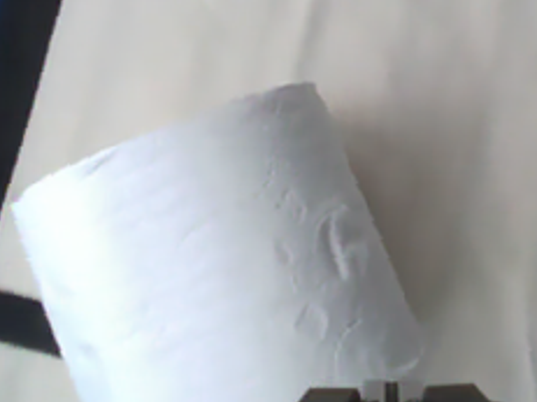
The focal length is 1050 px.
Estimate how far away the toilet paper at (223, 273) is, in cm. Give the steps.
Actual size ~ 11.2 cm
Edge pixels: (55, 336), (371, 219)
Apparent size = sqrt((371 - 55)**2 + (336 - 219)**2) = 337 px
Distance from the camera = focal length * actual size / apparent size = 1050 * 11.2 / 337 = 34.9 cm
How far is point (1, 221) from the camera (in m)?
0.434
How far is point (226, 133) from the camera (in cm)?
33.8
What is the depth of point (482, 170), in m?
0.437
